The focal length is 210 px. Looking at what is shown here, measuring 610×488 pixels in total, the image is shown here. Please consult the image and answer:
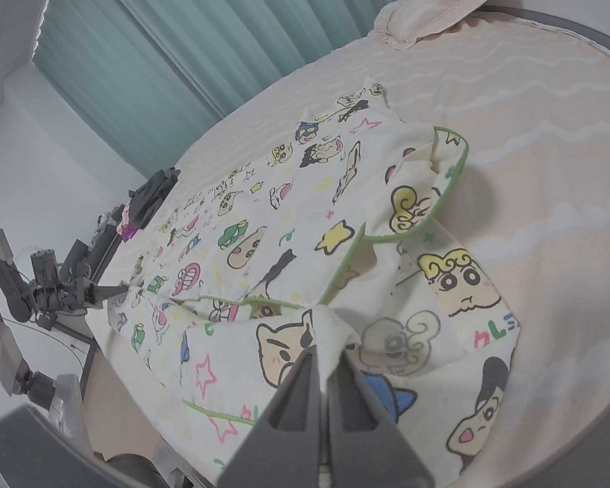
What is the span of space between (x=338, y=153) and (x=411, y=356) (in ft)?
0.636

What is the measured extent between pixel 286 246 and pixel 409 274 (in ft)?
0.304

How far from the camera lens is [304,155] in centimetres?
25.2

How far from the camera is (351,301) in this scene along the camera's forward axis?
0.329ft

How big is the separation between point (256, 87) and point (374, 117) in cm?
163.3

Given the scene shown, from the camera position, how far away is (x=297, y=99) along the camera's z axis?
506 mm

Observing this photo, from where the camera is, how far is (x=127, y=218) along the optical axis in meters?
0.859

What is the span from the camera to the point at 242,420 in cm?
9.9

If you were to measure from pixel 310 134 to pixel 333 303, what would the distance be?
25.3 centimetres

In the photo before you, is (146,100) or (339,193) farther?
(146,100)

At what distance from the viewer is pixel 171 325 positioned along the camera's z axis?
19.2 centimetres

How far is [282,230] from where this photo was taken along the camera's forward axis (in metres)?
0.188

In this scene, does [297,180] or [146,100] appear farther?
[146,100]

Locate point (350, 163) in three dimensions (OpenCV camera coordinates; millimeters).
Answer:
(36, -64, 161)

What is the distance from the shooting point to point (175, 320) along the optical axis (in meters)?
0.186

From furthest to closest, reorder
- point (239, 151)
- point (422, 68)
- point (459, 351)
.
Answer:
point (239, 151)
point (422, 68)
point (459, 351)

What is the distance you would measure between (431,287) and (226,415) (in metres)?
0.139

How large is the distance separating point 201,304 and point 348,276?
0.535ft

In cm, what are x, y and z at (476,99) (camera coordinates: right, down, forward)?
(17.7, -15.0, 15.4)

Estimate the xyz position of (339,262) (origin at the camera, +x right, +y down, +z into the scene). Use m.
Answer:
(0.018, 0.010, 0.109)

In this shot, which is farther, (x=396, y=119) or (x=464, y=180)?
(x=396, y=119)

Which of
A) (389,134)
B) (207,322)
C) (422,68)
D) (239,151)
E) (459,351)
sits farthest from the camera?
(239,151)

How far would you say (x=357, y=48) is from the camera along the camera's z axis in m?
0.596
